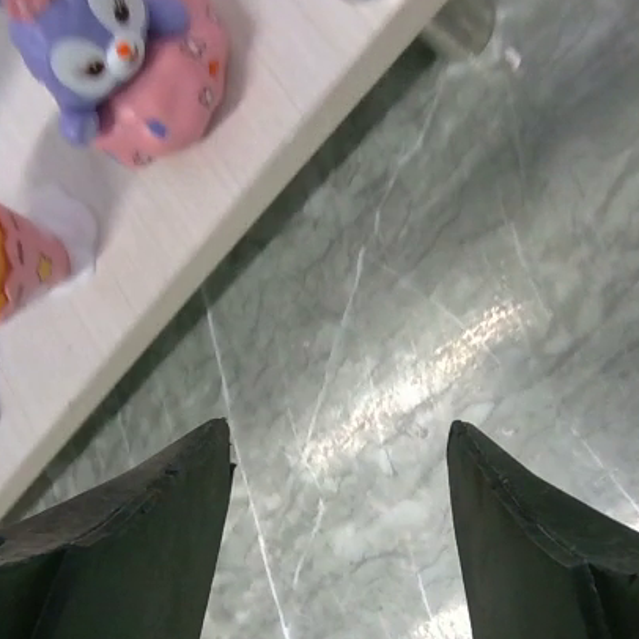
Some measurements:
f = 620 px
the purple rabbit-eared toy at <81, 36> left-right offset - 0.06 meters to the left.
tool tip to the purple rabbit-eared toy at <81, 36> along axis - 0.07 meters.
